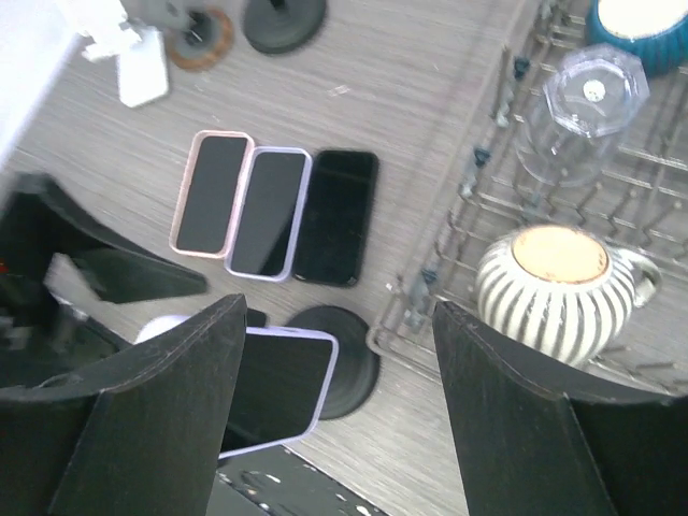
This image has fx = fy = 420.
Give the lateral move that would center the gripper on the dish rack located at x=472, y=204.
Right: 13.0cm.
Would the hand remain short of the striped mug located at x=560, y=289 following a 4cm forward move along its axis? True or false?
True.
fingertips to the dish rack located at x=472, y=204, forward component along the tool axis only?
23.2cm.
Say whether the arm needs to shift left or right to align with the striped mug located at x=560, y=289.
Right.
